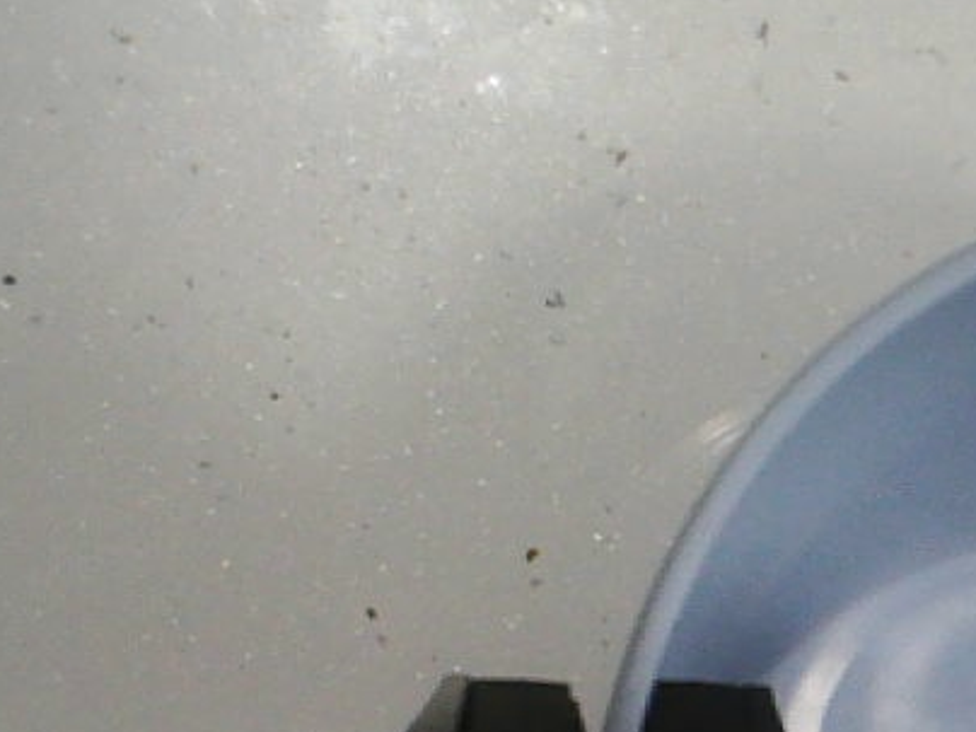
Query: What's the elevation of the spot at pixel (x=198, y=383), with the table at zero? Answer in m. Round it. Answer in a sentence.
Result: Its height is 0.00 m.
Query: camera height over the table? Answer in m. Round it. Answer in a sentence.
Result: The camera is at 0.17 m.
